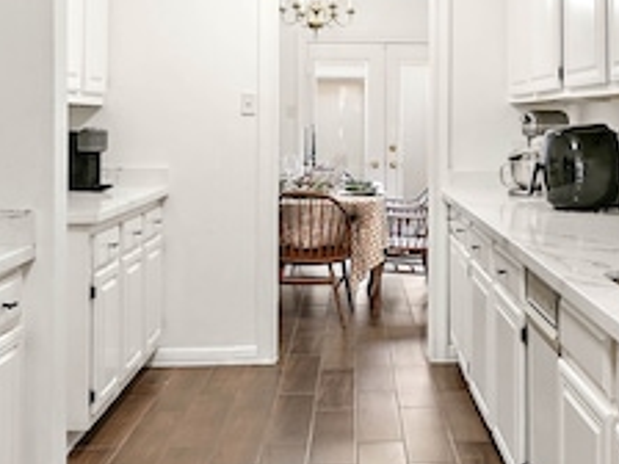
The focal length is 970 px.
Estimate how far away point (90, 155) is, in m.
4.63
